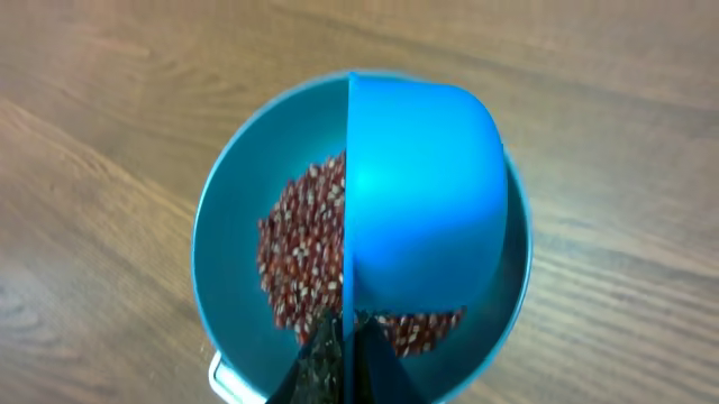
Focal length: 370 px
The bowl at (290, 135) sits 220 millimetres from the camera.
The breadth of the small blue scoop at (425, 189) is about 45 millimetres.
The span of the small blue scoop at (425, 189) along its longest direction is 71 millimetres.
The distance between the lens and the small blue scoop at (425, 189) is 96 millimetres.
